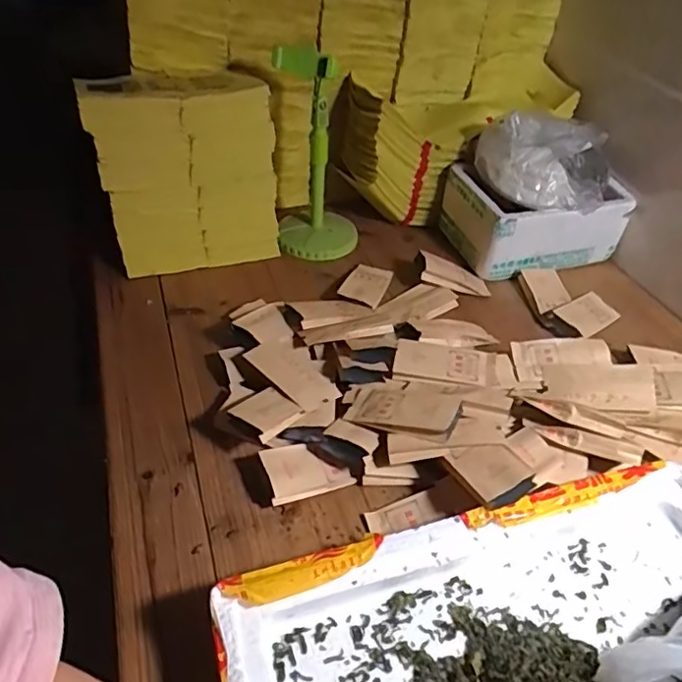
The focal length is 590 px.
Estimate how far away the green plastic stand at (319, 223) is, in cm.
84.4
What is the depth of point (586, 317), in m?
0.798
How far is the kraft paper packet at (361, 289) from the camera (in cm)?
82.8
